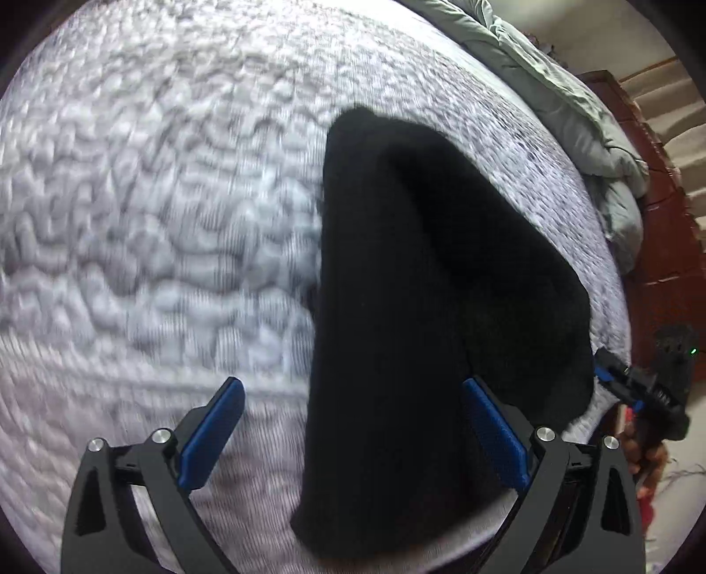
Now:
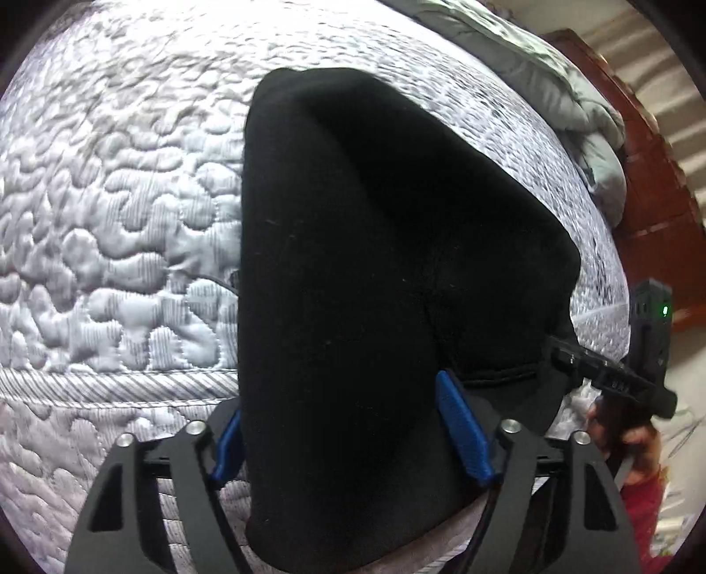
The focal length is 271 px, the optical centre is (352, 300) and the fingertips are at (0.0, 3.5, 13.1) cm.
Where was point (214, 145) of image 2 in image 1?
[292, 165]
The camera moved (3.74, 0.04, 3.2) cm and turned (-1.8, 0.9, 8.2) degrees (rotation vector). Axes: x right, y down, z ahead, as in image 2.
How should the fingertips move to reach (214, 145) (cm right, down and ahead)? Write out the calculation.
Match in image 1: (292, 165)
Lens distortion: too large to triangulate
Depth: about 12.3 cm
Right of the camera: about -8.0 cm
Down from the camera: about -9.0 cm
From the fingertips = (right, down, depth) - fingertips = (-8.0, -9.0, 12.3) - (0.0, 3.5, 13.1) = (-8.0, -12.5, -0.8) cm
Between the fingers? no
